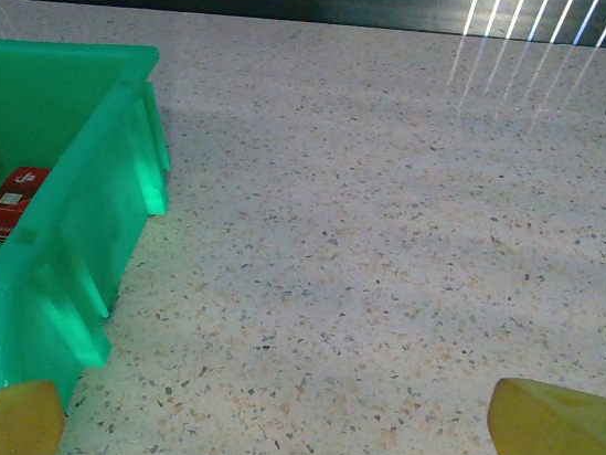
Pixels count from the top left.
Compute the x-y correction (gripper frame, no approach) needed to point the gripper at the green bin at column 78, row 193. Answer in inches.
left: 2.5 in / up: 0.9 in
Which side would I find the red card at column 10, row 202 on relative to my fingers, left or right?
left
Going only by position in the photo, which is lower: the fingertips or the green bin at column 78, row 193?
the fingertips
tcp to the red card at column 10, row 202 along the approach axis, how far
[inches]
6.0 in
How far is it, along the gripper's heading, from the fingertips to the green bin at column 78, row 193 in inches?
2.6 in
